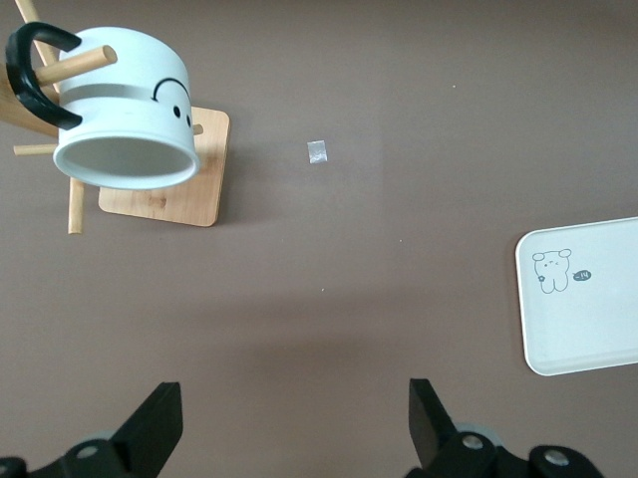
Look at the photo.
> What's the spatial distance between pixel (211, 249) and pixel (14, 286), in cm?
28.3
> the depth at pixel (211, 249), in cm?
54.9
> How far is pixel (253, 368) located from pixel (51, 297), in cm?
30.5
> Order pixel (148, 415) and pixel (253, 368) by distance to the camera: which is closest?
pixel (148, 415)
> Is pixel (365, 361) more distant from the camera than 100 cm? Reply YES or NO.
NO.
